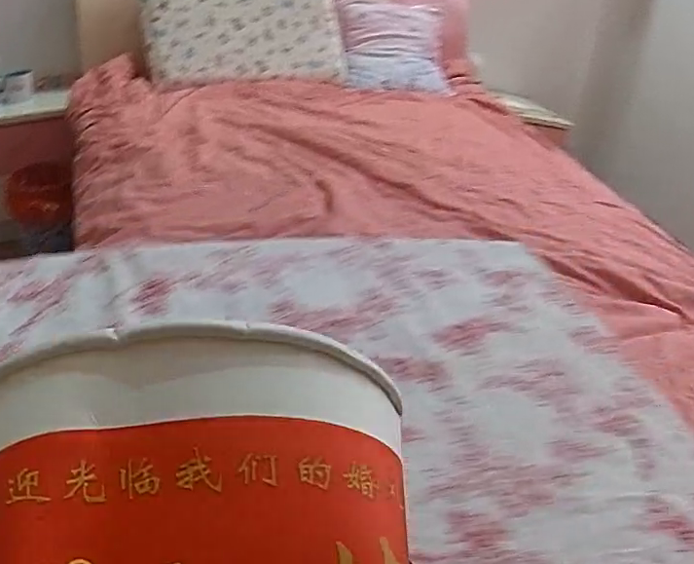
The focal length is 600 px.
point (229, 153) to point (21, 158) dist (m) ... 0.81
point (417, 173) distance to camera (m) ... 1.42
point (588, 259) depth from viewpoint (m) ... 1.18
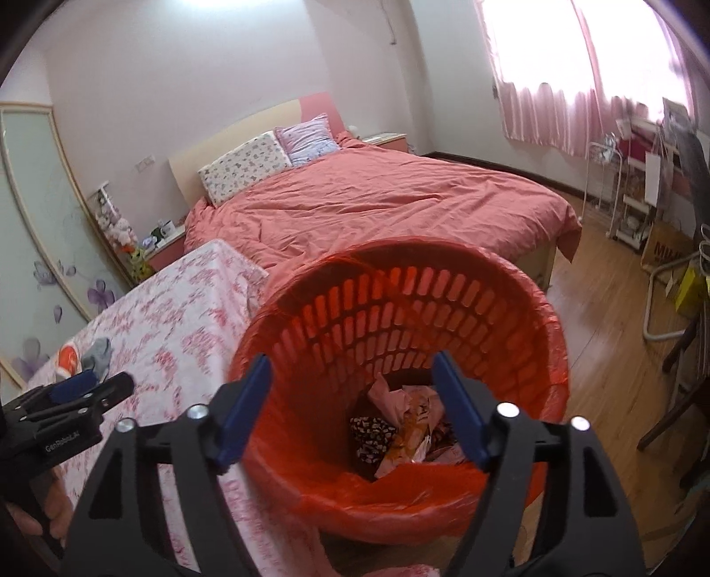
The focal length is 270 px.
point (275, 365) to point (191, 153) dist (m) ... 2.19
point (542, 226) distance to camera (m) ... 0.71
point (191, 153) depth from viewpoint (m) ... 1.68
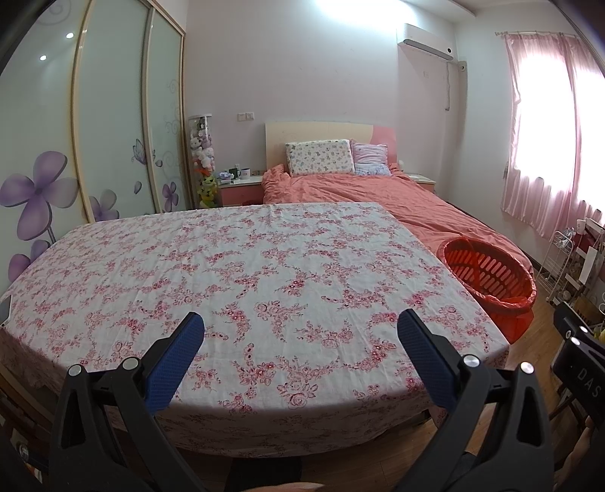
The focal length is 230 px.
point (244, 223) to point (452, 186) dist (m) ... 3.33
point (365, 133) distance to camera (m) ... 2.31
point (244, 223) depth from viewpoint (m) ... 0.57
